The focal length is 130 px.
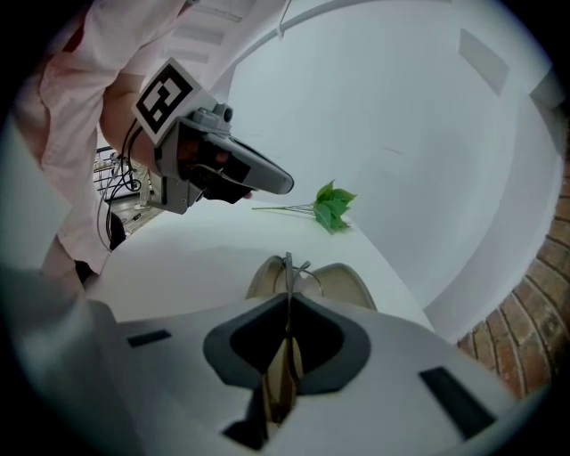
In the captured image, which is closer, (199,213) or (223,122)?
(223,122)

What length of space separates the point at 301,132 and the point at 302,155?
0.473 feet

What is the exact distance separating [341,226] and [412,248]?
340mm

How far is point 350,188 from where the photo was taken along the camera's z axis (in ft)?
1.892

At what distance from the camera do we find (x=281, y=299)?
9.3 centimetres

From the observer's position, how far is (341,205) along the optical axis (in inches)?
14.69

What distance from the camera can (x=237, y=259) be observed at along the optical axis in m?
0.227

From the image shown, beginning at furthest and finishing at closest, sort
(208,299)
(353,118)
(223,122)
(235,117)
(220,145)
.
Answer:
(235,117) > (353,118) > (208,299) > (223,122) > (220,145)

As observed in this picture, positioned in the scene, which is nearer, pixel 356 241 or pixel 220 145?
pixel 220 145

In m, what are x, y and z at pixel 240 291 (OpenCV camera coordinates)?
(-0.070, 0.092, 0.174)

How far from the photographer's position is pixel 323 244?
31.8 cm

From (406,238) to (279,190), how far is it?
0.566 meters

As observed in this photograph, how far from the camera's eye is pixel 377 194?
1.631ft

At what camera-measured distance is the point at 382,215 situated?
0.496 meters

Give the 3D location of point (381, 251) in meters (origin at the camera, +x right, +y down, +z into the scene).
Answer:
(0.407, 0.108, 0.518)

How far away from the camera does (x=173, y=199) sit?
13.3cm

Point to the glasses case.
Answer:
(345, 285)

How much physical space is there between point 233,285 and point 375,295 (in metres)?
0.243
